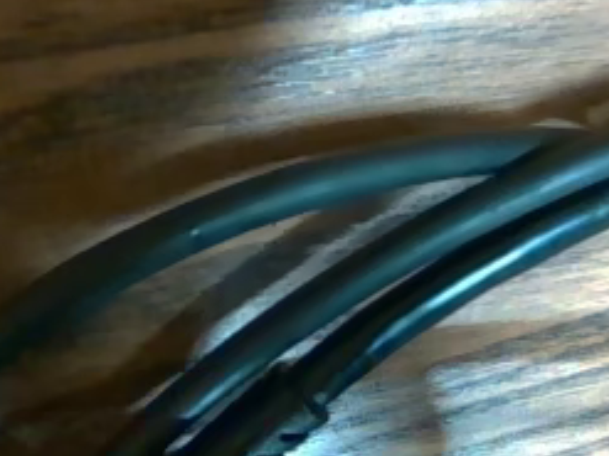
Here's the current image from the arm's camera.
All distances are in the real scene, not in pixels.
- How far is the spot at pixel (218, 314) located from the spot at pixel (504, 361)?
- 33 mm.
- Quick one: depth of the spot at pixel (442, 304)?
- 78 mm.
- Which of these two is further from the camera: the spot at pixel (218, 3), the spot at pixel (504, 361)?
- The spot at pixel (504, 361).
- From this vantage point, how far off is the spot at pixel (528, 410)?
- 93 mm.
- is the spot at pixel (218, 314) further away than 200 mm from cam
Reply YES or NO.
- NO.
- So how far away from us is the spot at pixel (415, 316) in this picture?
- 78 mm.
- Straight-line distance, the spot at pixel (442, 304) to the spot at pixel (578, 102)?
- 23 mm.
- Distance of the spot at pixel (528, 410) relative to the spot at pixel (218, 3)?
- 59 mm.
